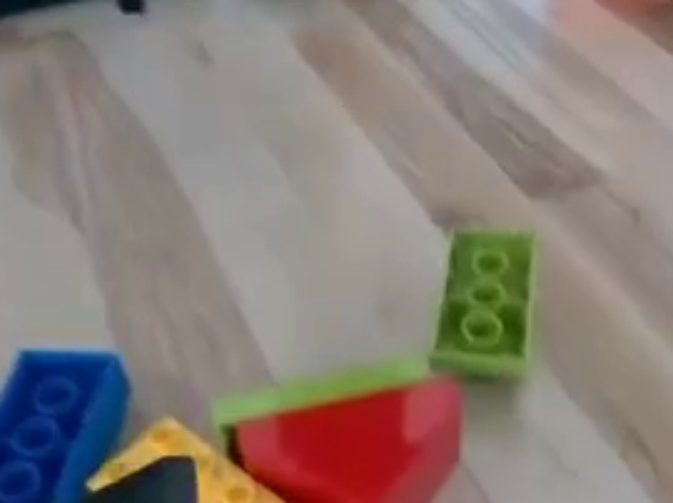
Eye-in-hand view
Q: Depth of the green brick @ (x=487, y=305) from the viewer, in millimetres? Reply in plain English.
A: The green brick @ (x=487, y=305) has a depth from the camera of 273 millimetres.
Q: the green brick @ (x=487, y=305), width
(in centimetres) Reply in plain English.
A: The green brick @ (x=487, y=305) has a width of 3.0 centimetres.
